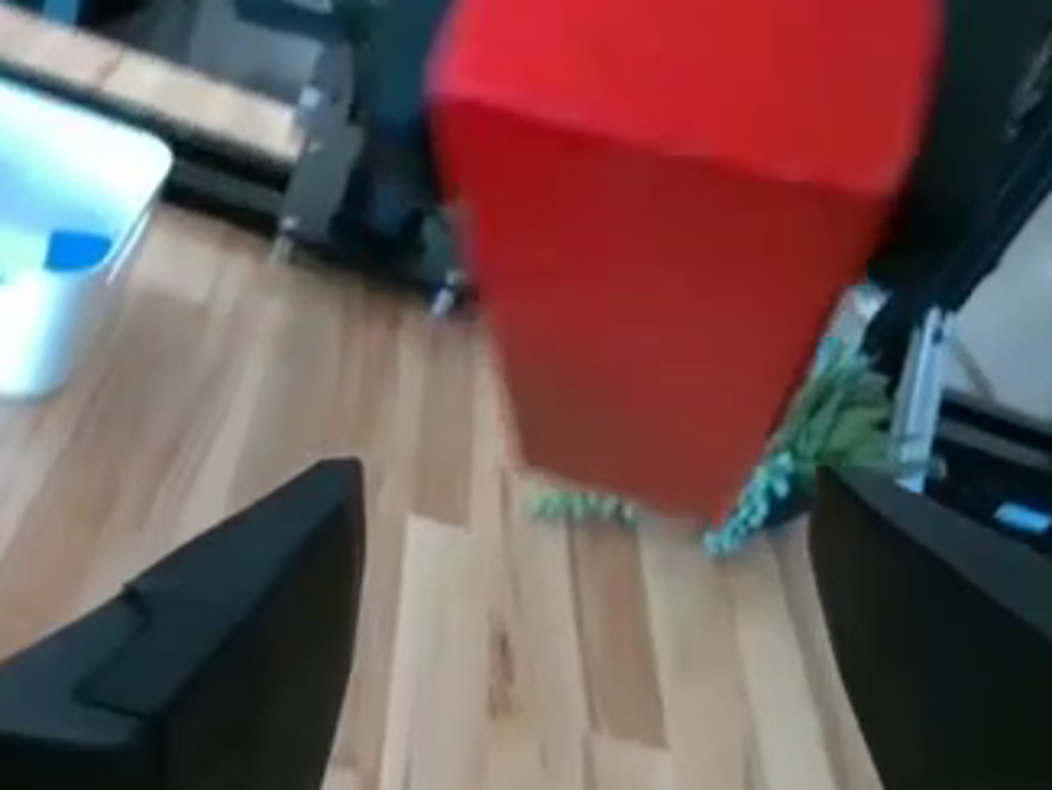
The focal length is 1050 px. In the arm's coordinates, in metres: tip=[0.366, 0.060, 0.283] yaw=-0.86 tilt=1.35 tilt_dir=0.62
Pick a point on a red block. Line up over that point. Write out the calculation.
Red block: at (681, 66)
Where the gripper would land: below the picture
Error right in the picture ≈ -0.021 m
Error up in the picture ≈ -0.028 m (measured parallel to the ground, though from here the point appears above the landing spot)
Picture right, in the arm's axes = (cos(yaw), sin(yaw)) = (cos(-0.86), sin(-0.86)) = (0.652, -0.758)
Picture up, in the arm's axes = (-sin(yaw), cos(yaw)) = (0.758, 0.652)
Move = error right × picture right + error up × picture up = -0.021 × (0.652, -0.758) + (-0.028) × (0.758, 0.652) = (-0.035, -0.002) m
Target = tip + move = (0.366, 0.060) + (-0.035, -0.002) = (0.331, 0.058) m
Length of the move = √((-0.035)² + (-0.002)²) = 0.035 m
Already lined up (within 0.02 m)? 0.035 ≥ 0.02, so no
